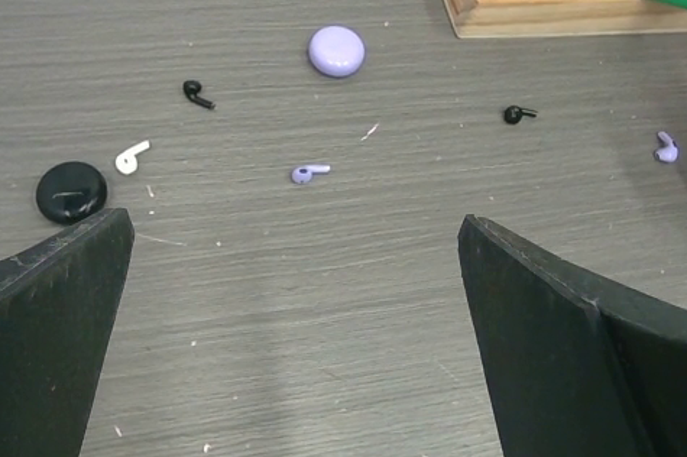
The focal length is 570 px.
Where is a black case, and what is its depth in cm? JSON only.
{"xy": [70, 193], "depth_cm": 40.2}
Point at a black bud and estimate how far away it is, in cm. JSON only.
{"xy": [194, 88], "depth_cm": 47.1}
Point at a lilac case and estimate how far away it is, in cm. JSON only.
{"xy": [336, 51], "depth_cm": 48.9}
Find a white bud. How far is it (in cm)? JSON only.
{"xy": [132, 156], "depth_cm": 43.6}
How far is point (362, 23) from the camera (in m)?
0.535
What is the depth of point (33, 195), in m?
0.417
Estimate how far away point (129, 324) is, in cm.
38.4
